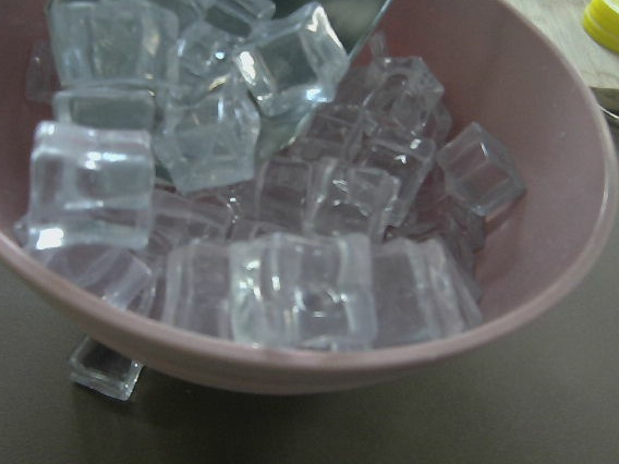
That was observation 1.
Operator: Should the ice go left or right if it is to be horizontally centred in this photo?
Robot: left
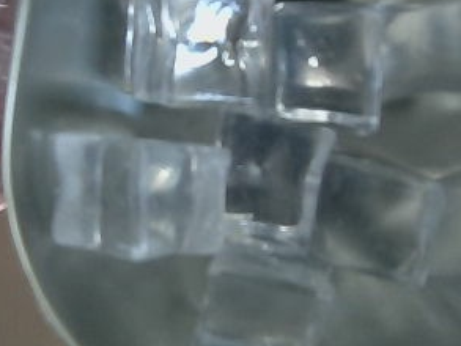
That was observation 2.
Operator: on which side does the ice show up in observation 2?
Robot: left
